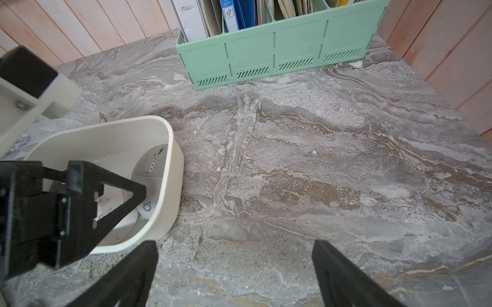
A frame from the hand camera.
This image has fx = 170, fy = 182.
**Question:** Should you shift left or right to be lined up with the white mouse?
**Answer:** Left.

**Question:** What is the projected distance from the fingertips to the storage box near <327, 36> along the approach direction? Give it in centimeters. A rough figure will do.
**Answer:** Roughly 27 centimeters.

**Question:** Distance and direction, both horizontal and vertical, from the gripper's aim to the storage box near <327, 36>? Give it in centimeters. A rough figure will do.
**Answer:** Right by 15 centimeters, up by 12 centimeters.

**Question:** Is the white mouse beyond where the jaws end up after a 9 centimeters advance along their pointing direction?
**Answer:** Yes.

